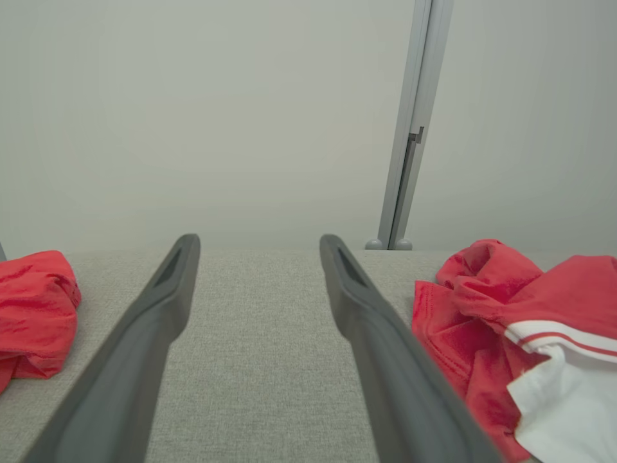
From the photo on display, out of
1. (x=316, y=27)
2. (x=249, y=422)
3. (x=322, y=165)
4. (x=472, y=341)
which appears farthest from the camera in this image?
(x=322, y=165)

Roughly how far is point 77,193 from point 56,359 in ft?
1.887

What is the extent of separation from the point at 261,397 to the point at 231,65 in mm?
577

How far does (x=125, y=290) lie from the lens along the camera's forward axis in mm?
336

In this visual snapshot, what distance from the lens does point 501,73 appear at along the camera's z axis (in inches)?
25.23

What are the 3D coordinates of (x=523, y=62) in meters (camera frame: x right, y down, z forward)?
(0.415, -0.327, 0.634)

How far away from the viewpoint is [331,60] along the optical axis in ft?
1.968

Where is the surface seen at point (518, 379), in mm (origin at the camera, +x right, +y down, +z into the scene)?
(129, 91, 208)

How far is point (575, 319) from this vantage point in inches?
9.67

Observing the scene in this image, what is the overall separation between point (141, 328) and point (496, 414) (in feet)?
0.788

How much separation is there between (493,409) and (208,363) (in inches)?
8.09

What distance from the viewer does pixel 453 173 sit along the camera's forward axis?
2.377 ft

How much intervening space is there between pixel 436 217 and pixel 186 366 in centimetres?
66.7

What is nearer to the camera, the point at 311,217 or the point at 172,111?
the point at 172,111

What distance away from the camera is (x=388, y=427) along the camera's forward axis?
61mm

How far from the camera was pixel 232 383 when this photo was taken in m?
0.240

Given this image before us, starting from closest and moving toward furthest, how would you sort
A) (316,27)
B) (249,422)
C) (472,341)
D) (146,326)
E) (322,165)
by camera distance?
(146,326) < (249,422) < (472,341) < (316,27) < (322,165)

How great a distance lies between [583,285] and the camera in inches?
10.57

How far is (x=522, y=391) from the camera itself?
0.205 m

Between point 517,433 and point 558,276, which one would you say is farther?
point 558,276

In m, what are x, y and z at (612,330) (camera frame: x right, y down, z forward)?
(0.218, 0.071, 0.244)

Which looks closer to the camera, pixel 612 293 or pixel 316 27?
pixel 612 293

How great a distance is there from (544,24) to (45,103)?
0.990 m
